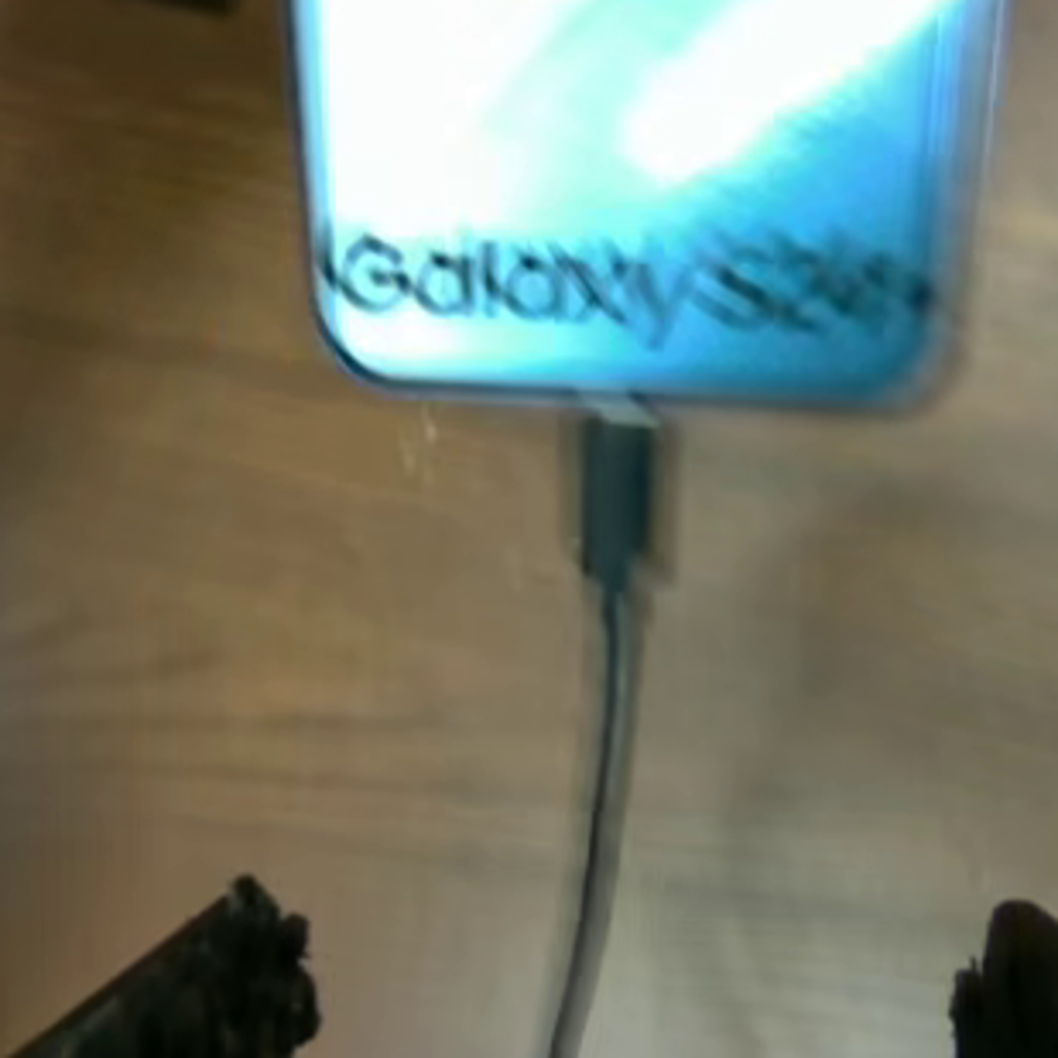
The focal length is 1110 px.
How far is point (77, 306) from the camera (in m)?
0.335
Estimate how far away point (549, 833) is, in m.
0.319
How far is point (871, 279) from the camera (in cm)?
11.9
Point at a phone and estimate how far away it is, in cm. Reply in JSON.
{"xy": [645, 124], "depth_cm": 11.9}
